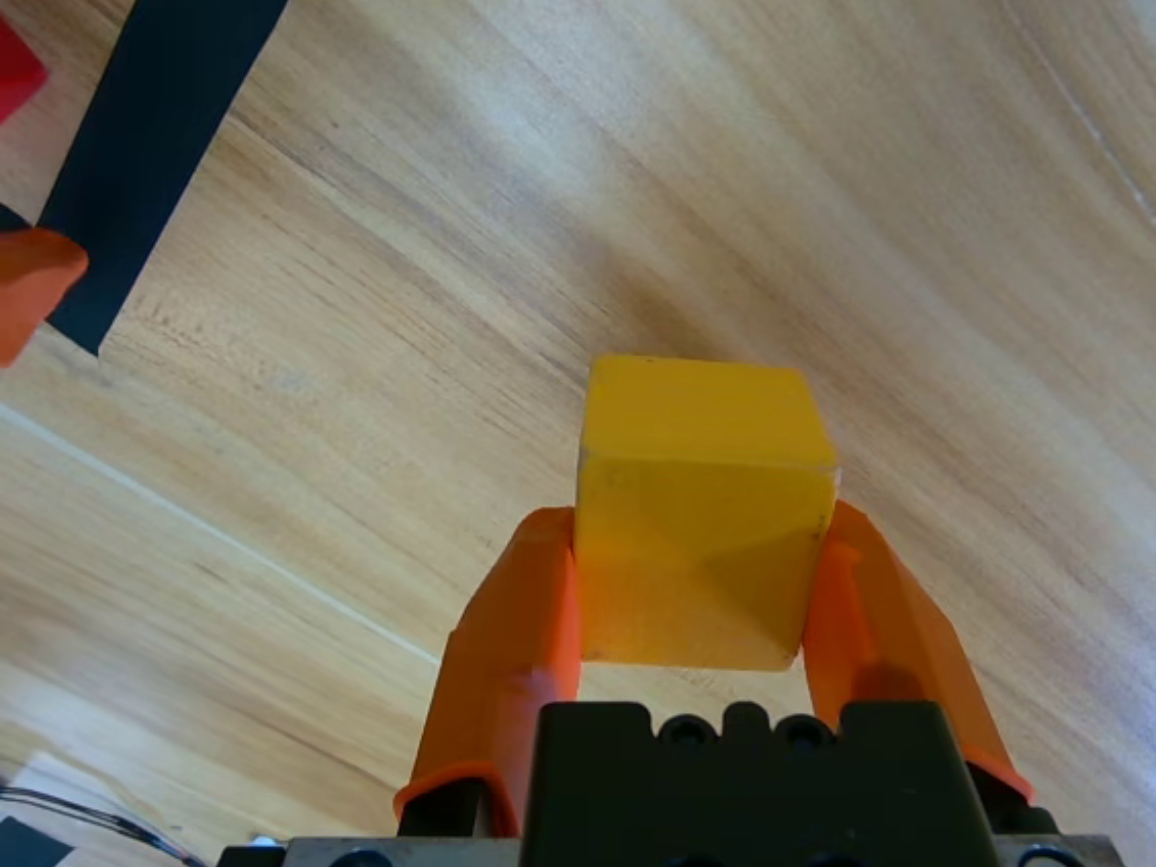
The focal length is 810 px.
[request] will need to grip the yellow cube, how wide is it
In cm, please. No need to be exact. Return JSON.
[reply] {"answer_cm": 4}
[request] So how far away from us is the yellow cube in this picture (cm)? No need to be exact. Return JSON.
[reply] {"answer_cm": 12}
